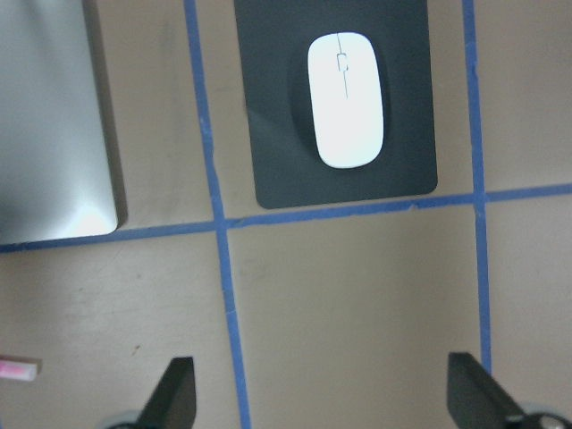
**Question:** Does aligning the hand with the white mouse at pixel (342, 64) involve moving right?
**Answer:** Yes

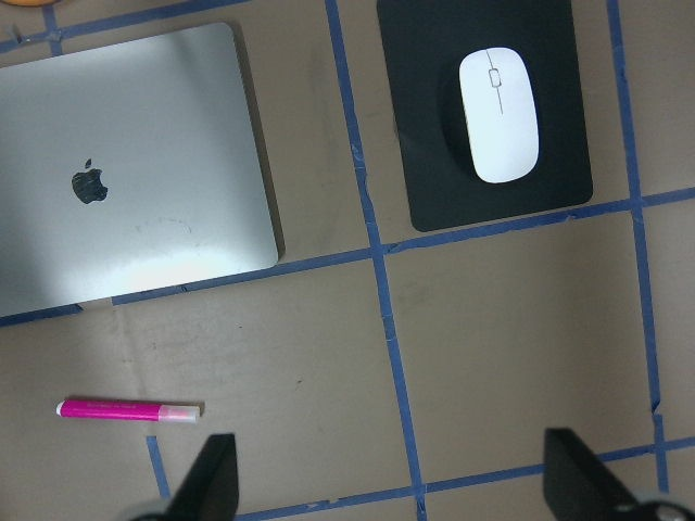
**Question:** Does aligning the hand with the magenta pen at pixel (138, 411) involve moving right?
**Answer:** No

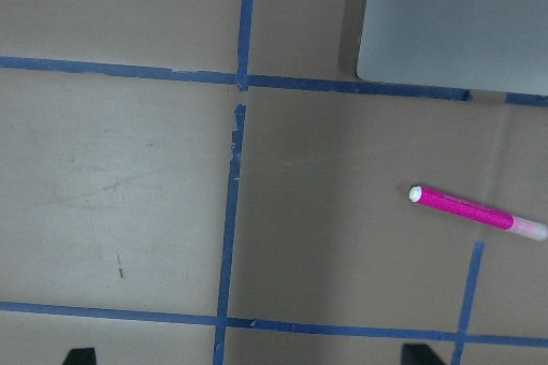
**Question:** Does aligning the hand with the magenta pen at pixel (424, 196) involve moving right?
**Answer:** Yes

